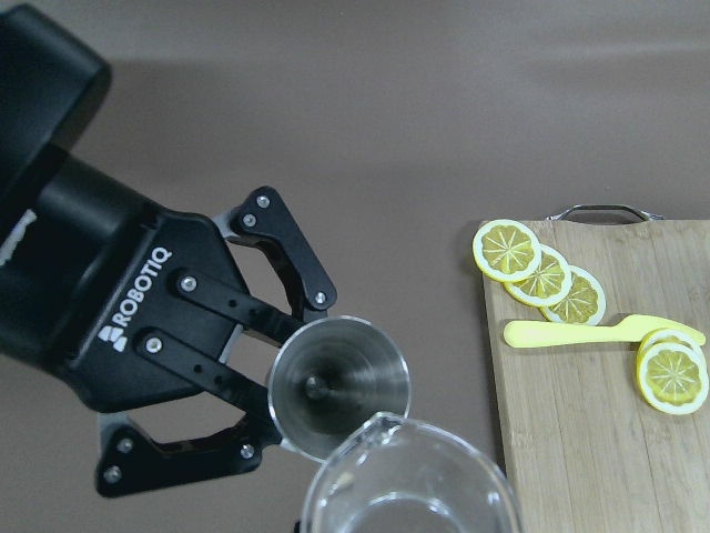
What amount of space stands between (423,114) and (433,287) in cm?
17.9

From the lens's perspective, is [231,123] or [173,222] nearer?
[173,222]

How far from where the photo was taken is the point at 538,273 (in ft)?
1.424

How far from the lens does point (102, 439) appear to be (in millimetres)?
163

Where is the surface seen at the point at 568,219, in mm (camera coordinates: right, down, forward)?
(198, -43, 479)

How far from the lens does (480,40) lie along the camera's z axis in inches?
21.55

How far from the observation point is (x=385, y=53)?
532 mm

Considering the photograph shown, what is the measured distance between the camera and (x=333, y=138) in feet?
1.618

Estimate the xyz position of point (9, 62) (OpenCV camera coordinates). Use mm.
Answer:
(-75, -44, 111)

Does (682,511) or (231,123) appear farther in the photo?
(231,123)

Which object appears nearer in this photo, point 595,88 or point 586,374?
point 586,374

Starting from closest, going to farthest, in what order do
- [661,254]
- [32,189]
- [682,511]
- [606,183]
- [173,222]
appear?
[32,189] → [173,222] → [682,511] → [661,254] → [606,183]

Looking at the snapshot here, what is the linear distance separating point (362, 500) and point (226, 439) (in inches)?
2.66

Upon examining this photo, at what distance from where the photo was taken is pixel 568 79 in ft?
1.765

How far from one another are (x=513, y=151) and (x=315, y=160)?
0.634 feet

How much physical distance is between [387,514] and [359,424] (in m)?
0.042

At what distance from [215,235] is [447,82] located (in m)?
0.411

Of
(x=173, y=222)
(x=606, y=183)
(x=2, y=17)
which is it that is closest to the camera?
(x=2, y=17)

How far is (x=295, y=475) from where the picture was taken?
0.390 m

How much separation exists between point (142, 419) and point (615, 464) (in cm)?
36.5

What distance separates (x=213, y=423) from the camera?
0.398m

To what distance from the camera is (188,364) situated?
6.70 inches

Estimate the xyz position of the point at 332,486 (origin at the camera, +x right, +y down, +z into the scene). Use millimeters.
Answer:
(-6, 55, 127)
